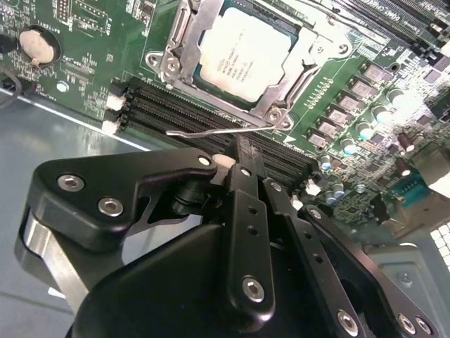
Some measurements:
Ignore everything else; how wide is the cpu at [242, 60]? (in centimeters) 4.9
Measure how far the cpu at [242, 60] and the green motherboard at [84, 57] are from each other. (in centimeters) 10.1
